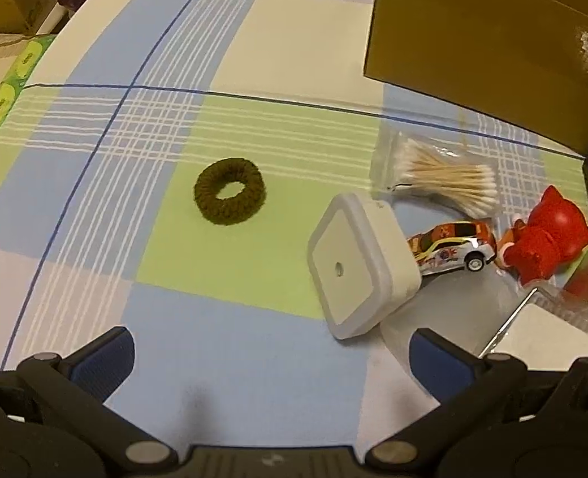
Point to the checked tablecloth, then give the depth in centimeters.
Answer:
(171, 39), 36.2 centimeters

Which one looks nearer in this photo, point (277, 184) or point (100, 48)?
point (277, 184)

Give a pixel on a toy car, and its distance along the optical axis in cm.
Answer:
(452, 246), 22.2 cm

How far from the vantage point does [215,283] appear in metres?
0.25

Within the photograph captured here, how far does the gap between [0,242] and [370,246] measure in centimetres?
25.3

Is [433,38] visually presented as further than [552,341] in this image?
Yes

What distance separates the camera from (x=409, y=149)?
0.920ft

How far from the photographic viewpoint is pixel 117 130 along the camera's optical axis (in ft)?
1.00

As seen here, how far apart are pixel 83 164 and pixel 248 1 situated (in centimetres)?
24.9

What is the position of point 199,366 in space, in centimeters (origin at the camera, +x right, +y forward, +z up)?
(-5.2, 22.2, -7.1)

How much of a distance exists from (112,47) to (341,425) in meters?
0.38

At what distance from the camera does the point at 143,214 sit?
26.9cm

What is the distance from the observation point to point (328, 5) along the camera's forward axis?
15.53 inches

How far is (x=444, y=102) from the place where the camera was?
0.33 metres

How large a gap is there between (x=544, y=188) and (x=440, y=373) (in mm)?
254

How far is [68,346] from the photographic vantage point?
0.725 feet

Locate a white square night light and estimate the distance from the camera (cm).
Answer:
(360, 266), 19.9 cm

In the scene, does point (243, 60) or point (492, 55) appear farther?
point (243, 60)

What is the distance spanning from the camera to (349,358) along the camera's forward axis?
22.8 cm

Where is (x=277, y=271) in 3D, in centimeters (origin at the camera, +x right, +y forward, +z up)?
(-1.0, 25.3, -1.9)

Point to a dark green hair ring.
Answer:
(231,190)
